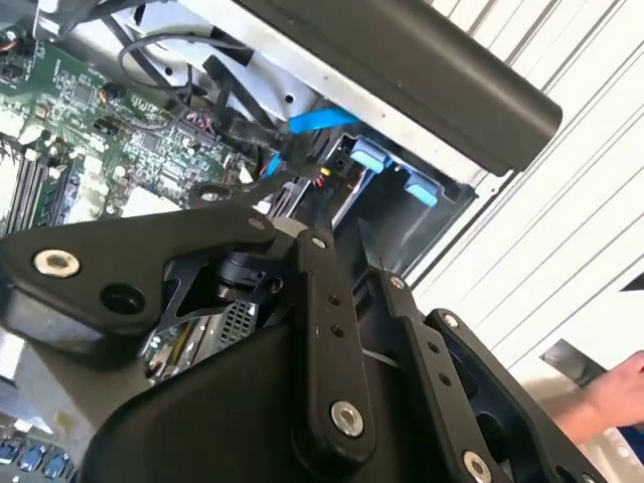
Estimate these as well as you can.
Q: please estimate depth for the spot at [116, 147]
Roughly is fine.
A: About 33 cm.
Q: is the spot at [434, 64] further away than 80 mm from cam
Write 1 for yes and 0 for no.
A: 1
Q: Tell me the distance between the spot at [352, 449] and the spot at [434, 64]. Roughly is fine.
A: About 14 cm.
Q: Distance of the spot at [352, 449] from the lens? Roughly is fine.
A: About 6 cm.
